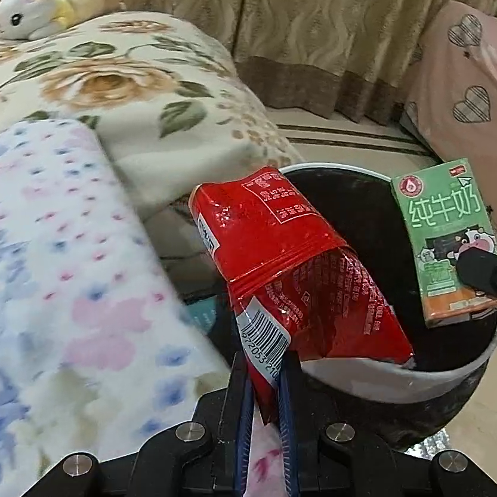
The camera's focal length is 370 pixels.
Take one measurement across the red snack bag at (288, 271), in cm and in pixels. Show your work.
True size ≈ 6.6 cm
Edge pixels: (247, 176), (326, 357)
Apparent size = √((326 - 247)² + (357 - 176)²) = 197 px
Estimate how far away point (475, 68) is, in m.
1.250
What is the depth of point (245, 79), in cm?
148.0
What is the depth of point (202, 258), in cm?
48.6
